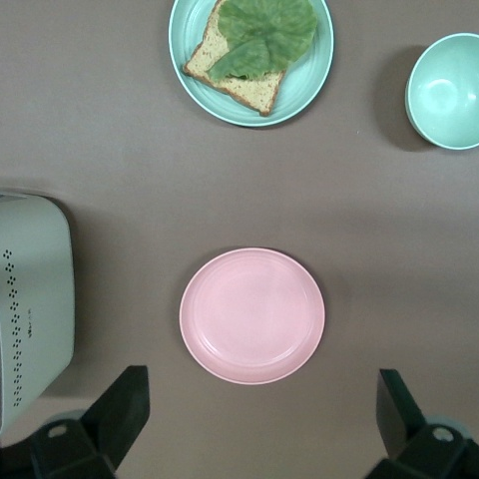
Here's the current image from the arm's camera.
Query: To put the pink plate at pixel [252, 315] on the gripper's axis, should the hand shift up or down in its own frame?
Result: Down
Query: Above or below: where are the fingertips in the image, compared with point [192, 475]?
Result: Above
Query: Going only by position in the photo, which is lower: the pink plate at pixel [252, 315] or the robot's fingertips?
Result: The robot's fingertips
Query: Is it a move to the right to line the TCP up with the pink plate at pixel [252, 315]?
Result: No
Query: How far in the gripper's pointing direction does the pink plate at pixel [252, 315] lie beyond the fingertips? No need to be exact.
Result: 38 centimeters
